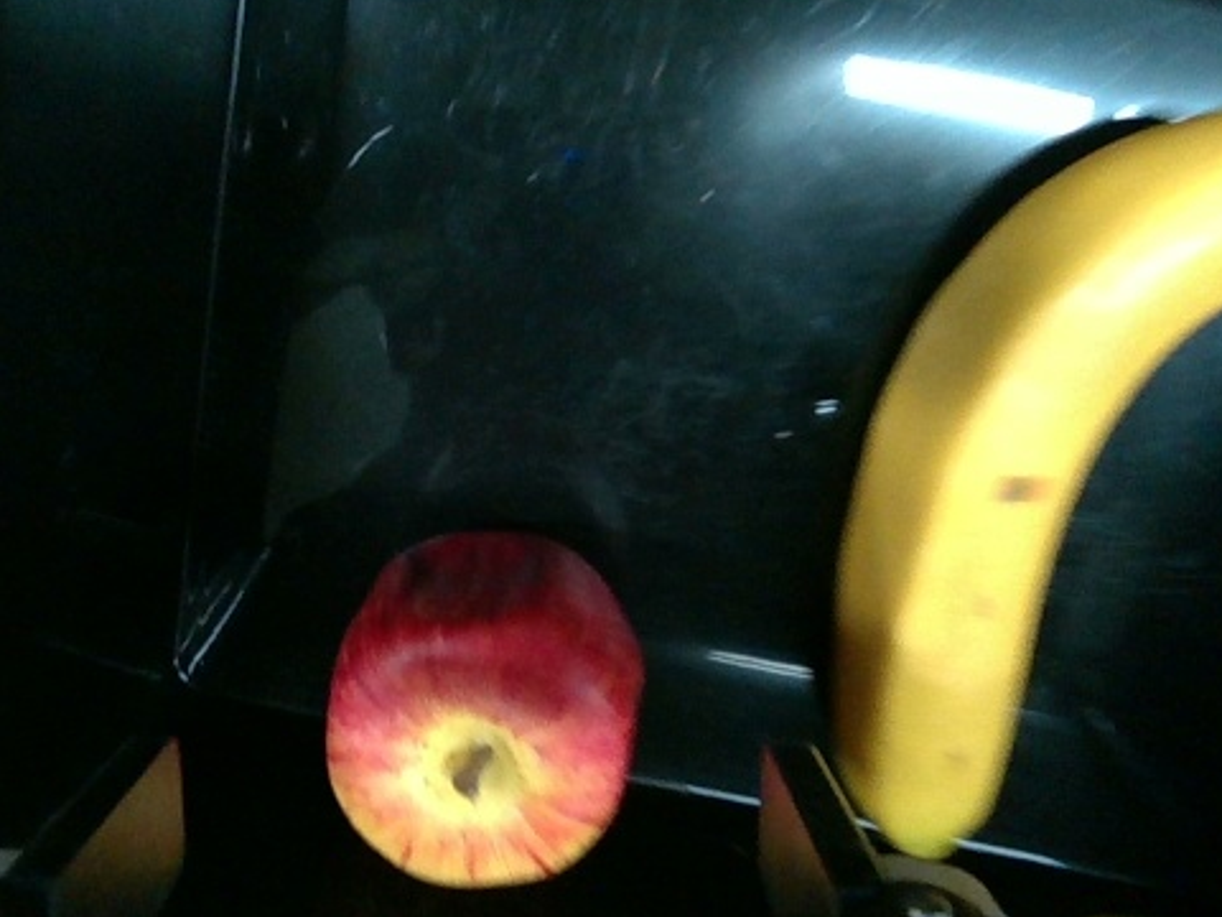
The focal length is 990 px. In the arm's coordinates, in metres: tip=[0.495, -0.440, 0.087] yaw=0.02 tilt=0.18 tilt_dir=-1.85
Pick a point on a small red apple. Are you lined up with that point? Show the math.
Small red apple: pixel (482, 711)
Spot straight below the gripper: (486, 708)
Error right in the image ≈ -0.001 m
Error up in the image ≈ -0.001 m
Image right, in the arm's axes = (cos(yaw), sin(yaw)) = (cos(0.02), sin(0.02)) = (1.000, 0.020)
Image up, in the arm's axes = (-sin(yaw), cos(yaw)) = (-0.020, 1.000)
Move = error right × image right + error up × image up = -0.001 × (1.000, 0.020) + (-0.001) × (-0.020, 1.000) = (-0.001, -0.001) m
New position = tip + move = (0.495, -0.440) + (-0.001, -0.001) = (0.494, -0.441) m
Distance to move = √((-0.001)² + (-0.001)²) = 0.001 m
Lined up (within 0.02 m)? 0.001 < 0.02, so yes
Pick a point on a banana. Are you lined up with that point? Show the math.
Banana: pixel (983, 513)
Spot straight below the gripper: (486, 708)
Error right in the image ≈ 0.100 m
Error up in the image ≈ 0.031 m
Image right, in the arm's axes = (cos(yaw), sin(yaw)) = (cos(0.02), sin(0.02)) = (1.000, 0.020)
Image up, in the arm's axes = (-sin(yaw), cos(yaw)) = (-0.020, 1.000)
Move = error right × image right + error up × image up = 0.100 × (1.000, 0.020) + 0.031 × (-0.020, 1.000) = (0.099, 0.033) m
New position = tip + move = (0.495, -0.440) + (0.099, 0.033) = (0.594, -0.407) m
Distance to move = √(0.099² + 0.033²) = 0.104 m
Lined up (within 0.02 m)? 0.104 ≥ 0.02, so no
